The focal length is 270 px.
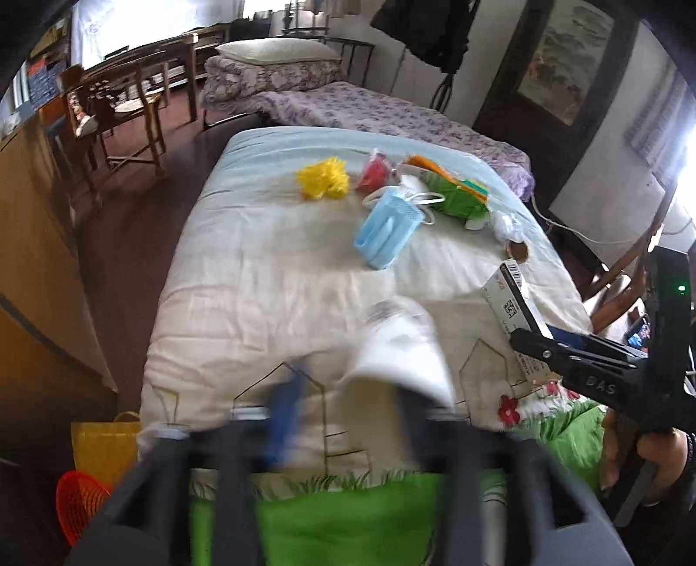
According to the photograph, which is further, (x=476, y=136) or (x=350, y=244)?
(x=476, y=136)

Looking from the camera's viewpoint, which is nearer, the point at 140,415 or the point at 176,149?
the point at 140,415

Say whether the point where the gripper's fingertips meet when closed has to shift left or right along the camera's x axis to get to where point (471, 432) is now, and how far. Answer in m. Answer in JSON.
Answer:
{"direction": "right", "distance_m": 0.037}

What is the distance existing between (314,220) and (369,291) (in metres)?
0.091

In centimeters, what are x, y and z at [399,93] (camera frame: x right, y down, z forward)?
(32.4, -129.8, 134.4)

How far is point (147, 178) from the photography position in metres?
1.009

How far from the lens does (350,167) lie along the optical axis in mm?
311

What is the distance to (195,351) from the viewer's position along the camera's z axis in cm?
16.1

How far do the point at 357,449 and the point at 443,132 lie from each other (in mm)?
1267

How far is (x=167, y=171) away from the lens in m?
1.053

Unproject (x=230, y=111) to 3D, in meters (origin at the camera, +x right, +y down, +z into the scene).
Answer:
(-0.604, -0.944, 1.033)

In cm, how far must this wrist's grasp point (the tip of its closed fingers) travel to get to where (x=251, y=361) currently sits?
7.3

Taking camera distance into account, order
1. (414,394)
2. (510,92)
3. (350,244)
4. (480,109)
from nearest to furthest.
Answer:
(414,394) < (350,244) < (510,92) < (480,109)

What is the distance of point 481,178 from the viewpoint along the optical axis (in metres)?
0.374

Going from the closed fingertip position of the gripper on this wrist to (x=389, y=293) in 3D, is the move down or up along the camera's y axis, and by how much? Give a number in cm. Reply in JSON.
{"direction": "up", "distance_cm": 3.7}

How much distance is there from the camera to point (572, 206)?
3.355 ft

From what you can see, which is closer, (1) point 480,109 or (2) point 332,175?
(2) point 332,175

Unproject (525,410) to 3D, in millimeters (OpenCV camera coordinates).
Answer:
(149, 97, 176)

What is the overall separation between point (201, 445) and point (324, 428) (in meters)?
0.103

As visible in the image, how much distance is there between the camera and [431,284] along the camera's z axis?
22.9 centimetres

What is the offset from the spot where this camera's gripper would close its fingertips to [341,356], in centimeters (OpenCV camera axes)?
(-0.5, 0.6, 4.8)

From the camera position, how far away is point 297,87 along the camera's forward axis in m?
1.098

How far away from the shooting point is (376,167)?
262mm

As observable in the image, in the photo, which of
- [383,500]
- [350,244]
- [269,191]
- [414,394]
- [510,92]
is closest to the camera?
[414,394]

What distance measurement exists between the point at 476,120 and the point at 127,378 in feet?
6.044

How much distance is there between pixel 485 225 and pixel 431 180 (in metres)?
0.082

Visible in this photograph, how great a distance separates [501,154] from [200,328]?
119.8 centimetres
